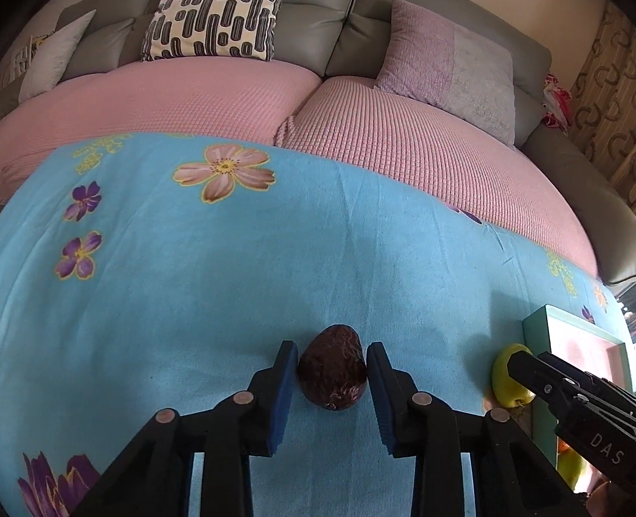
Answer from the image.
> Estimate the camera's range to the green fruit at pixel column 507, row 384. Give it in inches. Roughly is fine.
5 inches
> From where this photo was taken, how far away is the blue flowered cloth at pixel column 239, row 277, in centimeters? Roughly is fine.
15 centimeters
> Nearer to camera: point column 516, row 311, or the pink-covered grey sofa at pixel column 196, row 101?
point column 516, row 311
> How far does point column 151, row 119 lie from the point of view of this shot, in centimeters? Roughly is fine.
28 centimeters
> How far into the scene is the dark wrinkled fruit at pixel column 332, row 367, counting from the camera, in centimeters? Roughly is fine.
11 centimeters
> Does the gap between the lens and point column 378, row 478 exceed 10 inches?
no
